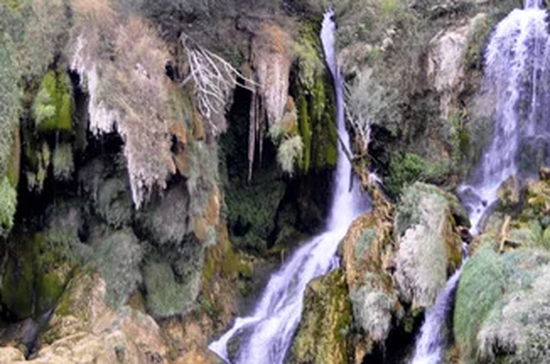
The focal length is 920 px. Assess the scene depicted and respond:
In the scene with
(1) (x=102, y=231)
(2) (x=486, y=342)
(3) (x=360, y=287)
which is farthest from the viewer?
(1) (x=102, y=231)

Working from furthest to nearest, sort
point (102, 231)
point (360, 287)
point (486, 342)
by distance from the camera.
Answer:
point (102, 231)
point (360, 287)
point (486, 342)

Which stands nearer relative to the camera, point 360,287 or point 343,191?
point 360,287

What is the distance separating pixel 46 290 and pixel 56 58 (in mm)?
6768

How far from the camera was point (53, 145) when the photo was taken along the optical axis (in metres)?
26.5

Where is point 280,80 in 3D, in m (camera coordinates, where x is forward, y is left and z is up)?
(29.80, -0.20, 3.32)

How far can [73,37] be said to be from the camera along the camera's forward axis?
27.1 m

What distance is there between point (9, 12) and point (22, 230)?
634 cm

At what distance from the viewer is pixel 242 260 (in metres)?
29.8

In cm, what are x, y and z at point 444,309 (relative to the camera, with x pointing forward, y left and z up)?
(2309, -431, -324)

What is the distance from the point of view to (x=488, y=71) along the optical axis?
3025cm

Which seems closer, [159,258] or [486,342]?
[486,342]

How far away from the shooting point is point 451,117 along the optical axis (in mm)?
30713

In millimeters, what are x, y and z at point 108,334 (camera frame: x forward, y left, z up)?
(25223, 4523, -4165)

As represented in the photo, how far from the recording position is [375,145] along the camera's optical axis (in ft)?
104

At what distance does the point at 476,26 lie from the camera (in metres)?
31.3

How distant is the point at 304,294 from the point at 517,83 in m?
10.2

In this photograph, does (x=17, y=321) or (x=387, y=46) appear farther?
(x=387, y=46)

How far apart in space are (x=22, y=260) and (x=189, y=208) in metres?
5.02

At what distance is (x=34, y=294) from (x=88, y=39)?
24.7 feet

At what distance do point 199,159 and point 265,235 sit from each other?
4126 mm

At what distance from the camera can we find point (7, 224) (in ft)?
81.1

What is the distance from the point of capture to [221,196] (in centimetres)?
2957
